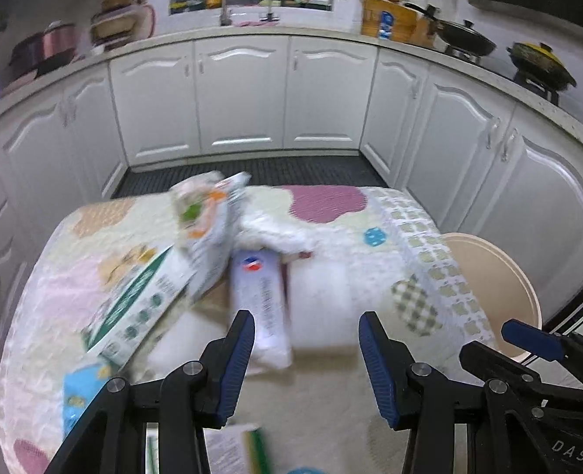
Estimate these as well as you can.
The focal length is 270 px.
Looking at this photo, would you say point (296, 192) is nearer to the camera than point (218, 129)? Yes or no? yes
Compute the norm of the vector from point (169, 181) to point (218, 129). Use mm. about 374 millimetres
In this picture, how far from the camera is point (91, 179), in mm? about 913 millimetres
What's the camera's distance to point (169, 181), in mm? about 1297 millimetres
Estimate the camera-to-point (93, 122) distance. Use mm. about 881 millimetres
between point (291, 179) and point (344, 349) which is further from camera point (291, 179)
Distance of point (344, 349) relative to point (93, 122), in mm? about 1308 millimetres
